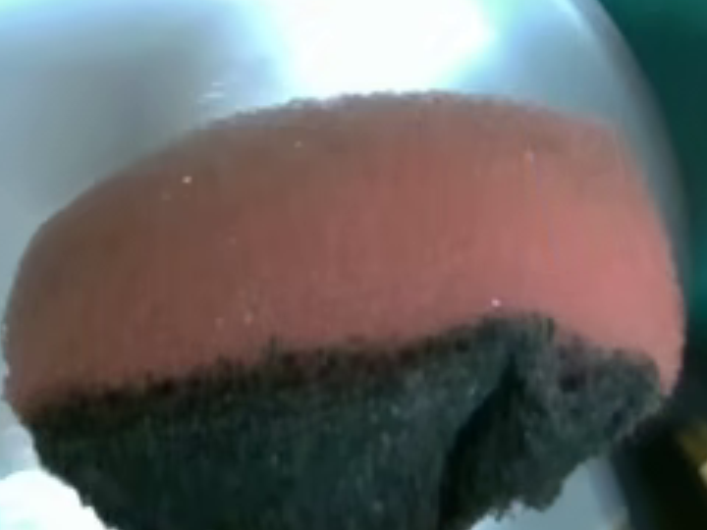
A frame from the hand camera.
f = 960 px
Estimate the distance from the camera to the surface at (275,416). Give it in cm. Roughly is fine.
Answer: 7
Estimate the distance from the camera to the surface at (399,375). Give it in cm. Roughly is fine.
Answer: 7
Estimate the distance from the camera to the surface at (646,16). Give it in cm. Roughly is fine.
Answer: 18
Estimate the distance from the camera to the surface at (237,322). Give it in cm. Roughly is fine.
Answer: 7
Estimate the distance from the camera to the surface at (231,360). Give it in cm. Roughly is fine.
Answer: 7
